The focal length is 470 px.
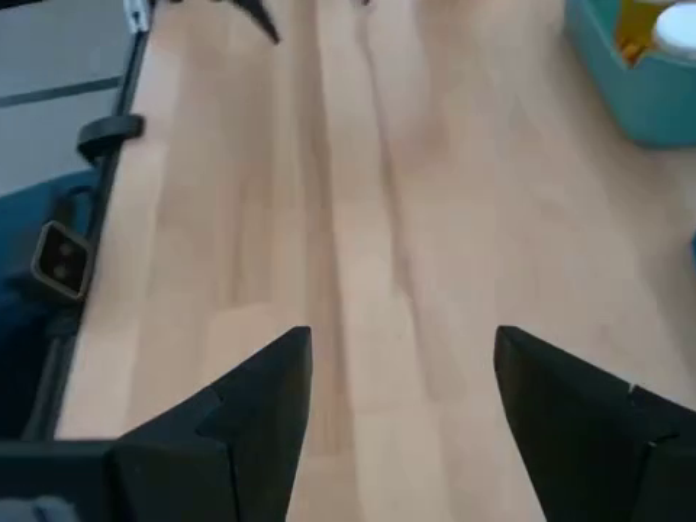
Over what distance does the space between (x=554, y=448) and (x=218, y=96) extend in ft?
1.40

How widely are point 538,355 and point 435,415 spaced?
187mm

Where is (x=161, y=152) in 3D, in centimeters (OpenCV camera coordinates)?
(-16.0, -9.3, 40.5)

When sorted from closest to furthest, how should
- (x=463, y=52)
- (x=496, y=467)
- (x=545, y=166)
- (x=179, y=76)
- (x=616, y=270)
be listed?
(x=496, y=467) → (x=616, y=270) → (x=545, y=166) → (x=463, y=52) → (x=179, y=76)

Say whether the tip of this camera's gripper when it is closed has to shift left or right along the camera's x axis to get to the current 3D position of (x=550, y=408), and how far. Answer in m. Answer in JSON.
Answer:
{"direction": "right", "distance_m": 0.022}

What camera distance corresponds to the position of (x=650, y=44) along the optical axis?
31.2cm

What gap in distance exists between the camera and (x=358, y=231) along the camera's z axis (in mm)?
331

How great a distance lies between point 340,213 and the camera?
0.34m

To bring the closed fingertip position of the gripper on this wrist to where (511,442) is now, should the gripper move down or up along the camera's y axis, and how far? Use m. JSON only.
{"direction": "down", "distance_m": 0.078}

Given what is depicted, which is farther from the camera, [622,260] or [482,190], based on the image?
[482,190]

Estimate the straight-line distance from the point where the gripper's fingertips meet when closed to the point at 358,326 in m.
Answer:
0.19

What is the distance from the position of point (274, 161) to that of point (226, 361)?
0.17 meters

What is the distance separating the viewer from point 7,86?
1974mm

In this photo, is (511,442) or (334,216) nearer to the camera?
(511,442)

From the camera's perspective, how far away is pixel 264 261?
33.0 cm

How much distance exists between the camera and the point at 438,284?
0.30m

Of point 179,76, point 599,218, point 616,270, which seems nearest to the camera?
point 616,270

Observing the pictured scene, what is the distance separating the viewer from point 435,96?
1.272 ft

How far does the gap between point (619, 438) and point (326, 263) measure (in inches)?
10.44

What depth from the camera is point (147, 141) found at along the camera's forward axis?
1.363 ft

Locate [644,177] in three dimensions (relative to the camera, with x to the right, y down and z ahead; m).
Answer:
(0.204, -0.057, 0.316)

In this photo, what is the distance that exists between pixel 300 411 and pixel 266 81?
398mm

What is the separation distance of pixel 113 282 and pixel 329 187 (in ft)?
0.56

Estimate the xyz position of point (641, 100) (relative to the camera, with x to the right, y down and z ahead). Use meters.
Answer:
(0.190, -0.104, 0.298)

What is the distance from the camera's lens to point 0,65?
2.07 metres

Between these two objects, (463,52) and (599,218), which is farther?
(463,52)

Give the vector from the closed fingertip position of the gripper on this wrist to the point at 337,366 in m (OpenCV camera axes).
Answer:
(-0.019, 0.045, 0.175)
